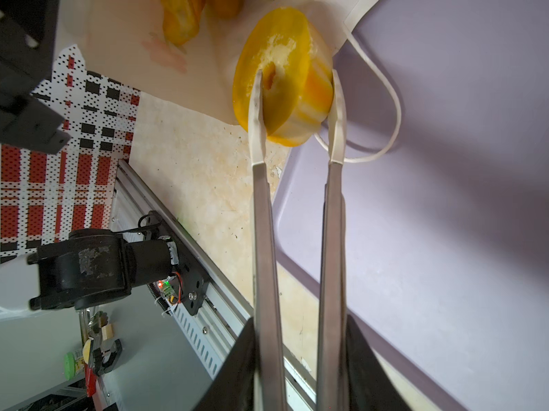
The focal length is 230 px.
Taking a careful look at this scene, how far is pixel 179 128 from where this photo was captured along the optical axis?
398 millimetres

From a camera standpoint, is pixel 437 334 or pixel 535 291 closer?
pixel 535 291

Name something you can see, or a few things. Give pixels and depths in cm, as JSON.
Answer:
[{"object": "tray", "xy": [463, 232], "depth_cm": 14.5}]

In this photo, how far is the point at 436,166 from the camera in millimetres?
154

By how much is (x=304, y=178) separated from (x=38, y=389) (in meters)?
1.02

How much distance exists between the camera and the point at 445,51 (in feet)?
0.48

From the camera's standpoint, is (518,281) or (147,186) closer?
(518,281)

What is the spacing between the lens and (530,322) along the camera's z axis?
0.407ft

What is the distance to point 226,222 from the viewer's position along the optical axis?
1.051 ft

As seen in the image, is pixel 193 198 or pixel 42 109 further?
pixel 193 198

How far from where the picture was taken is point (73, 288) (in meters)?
0.28

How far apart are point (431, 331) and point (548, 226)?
96 mm

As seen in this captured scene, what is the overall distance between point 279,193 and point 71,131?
50.6 centimetres

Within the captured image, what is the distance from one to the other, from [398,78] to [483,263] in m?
0.14

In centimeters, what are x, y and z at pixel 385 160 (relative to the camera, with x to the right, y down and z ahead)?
(9.0, -3.4, 17.7)

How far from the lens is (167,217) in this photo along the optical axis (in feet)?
1.37

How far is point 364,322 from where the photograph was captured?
0.632ft

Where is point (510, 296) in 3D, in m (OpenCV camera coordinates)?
(0.146, 0.053, 0.130)
